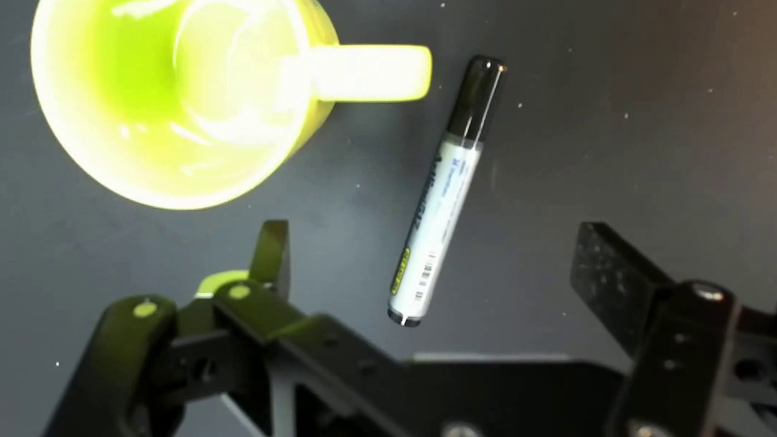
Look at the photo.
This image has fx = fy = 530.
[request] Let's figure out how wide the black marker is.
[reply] 2 cm
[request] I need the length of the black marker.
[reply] 13 cm
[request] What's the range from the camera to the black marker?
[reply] 24 cm
